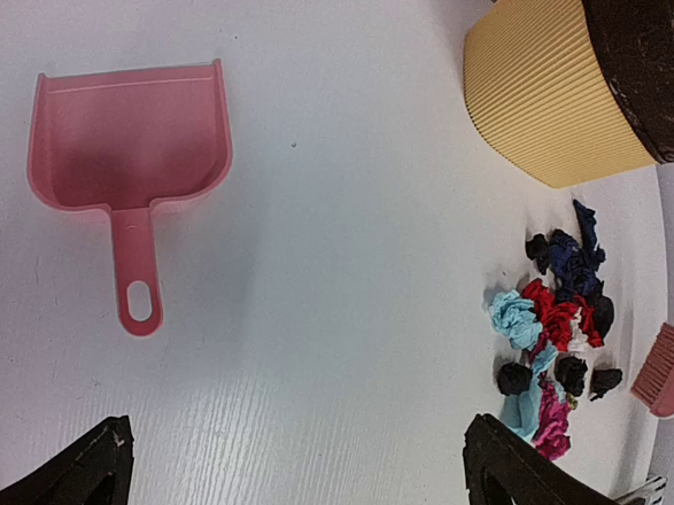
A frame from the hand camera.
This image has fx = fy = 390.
Query: Should the gripper translate right or left in the image frame to increase separation from the yellow bin at column 541, row 102?
Result: left
Query: As pictured, are the gripper fingers to the left or the right of the pink dustpan?
Result: right
Query: Can you tell me whether moving the gripper 0.4 metres forward would leave its fingertips short of the yellow bin at column 541, row 102? Yes or no?
Result: no
Query: Would a 0.1 metres advance of the gripper leave its fingertips short of the spot where they're even with the pink dustpan? Yes or no?
Result: yes
